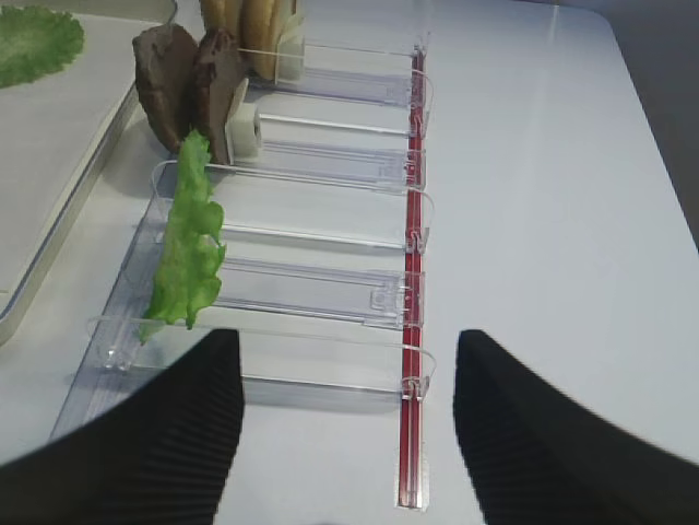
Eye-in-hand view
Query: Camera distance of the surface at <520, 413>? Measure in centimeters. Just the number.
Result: 8.2
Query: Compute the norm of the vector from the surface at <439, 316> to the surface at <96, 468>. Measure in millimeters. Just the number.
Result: 277
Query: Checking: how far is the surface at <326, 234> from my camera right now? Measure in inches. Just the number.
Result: 14.1
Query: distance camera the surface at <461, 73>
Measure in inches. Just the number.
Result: 19.3
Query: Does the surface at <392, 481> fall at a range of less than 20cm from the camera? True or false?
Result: false
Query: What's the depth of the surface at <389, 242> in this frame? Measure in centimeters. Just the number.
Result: 35.7
